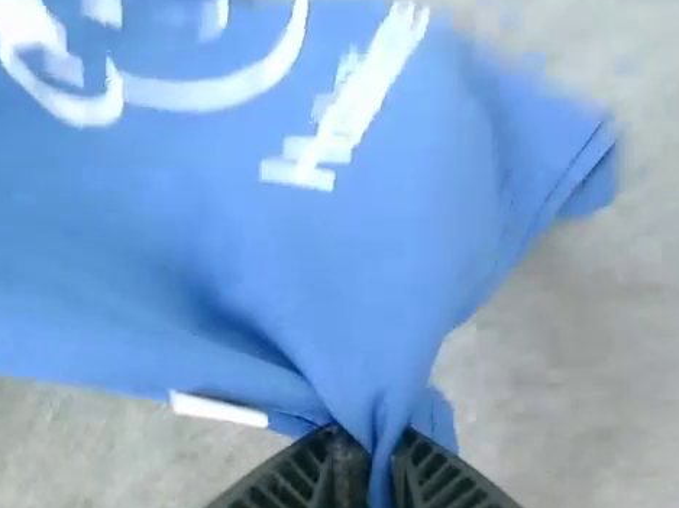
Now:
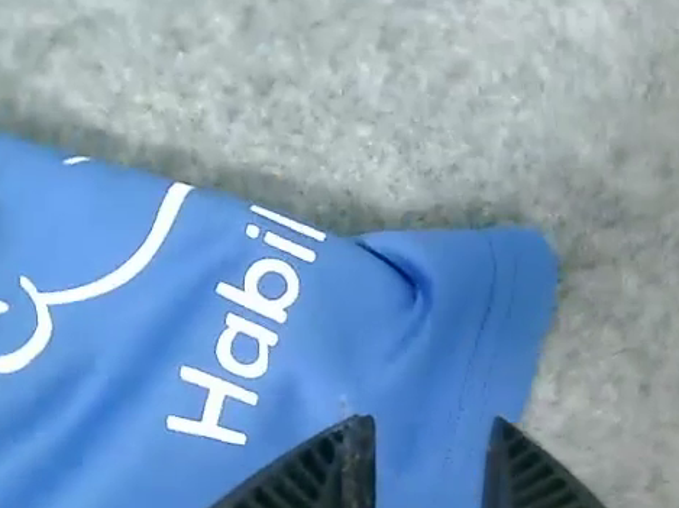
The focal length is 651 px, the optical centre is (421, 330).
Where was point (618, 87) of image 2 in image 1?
[587, 289]
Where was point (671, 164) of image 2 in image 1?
[602, 341]
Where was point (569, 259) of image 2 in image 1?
[532, 377]
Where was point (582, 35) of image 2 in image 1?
[576, 255]
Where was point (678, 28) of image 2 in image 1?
[626, 269]
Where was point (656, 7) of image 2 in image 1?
[618, 255]
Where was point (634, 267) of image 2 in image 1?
[567, 393]
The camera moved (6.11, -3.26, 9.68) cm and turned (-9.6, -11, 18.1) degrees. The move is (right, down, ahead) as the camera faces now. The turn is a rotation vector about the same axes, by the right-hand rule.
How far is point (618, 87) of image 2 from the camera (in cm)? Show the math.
Match in image 1: (587, 289)
Lens distortion: small
Corrected for the turn = (587, 289) rotated by (9.6, 11, -18.1) degrees = (693, 95)
Parallax in x = 693 − 618 = 75 px
Pixels from centre = 693 − 421 = 272 px
Depth = (focal length × move right − pixels from centre × move ahead) ÷ parallax = (651 × 6.11 − 272 × 9.68) ÷ 75 = (3977.61 − 2632.96) ÷ 75 = 1344.65 ÷ 75 = 17.9 cm
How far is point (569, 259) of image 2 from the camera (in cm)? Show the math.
Match in image 1: (532, 377)
Lens distortion: small
Corrected for the turn = (532, 377) rotated by (9.6, 11, -18.1) degrees = (658, 209)
Parallax in x = 658 − 569 = 89 px
Pixels from centre = 658 − 421 = 237 px
Depth = (focal length × move right − pixels from centre × move ahead) ÷ parallax = (651 × 6.11 − 237 × 9.68) ÷ 89 = (3977.61 − 2294.16) ÷ 89 = 1683.45 ÷ 89 = 18.9 cm
